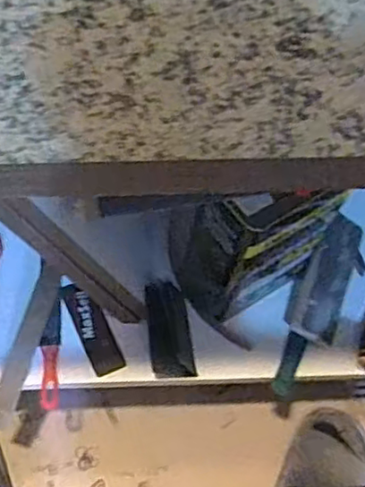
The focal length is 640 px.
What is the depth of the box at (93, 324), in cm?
83.5
